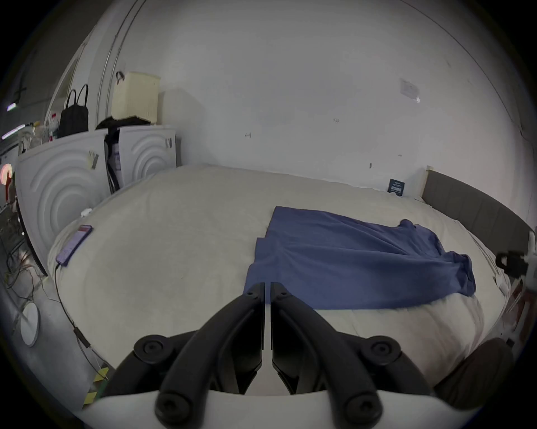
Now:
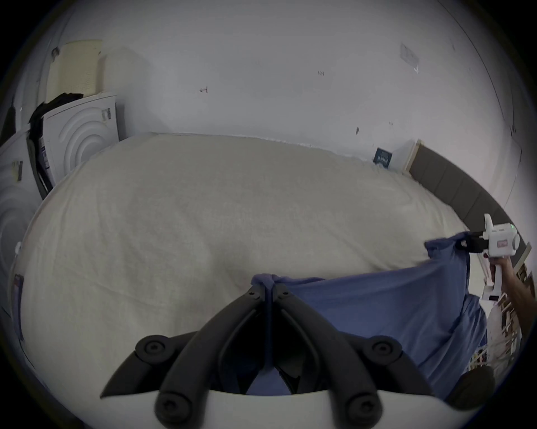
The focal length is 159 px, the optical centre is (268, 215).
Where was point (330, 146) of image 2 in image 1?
[348, 180]
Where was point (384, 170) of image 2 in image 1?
[395, 197]
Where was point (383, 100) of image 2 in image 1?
[390, 135]
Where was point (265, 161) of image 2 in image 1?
[293, 189]
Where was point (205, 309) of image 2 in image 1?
[255, 241]
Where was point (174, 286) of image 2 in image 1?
[239, 232]
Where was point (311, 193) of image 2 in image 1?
[320, 206]
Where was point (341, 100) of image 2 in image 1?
[354, 140]
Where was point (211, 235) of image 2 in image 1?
[259, 217]
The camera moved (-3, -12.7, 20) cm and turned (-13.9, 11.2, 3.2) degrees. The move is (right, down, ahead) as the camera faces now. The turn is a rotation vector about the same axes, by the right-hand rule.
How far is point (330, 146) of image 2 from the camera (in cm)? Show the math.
In image 1: (348, 180)
Lens distortion: too large to triangulate
Depth ≈ 94.1 cm
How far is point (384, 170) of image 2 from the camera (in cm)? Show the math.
In image 1: (395, 197)
Lens distortion: too large to triangulate
Depth ≈ 82.5 cm
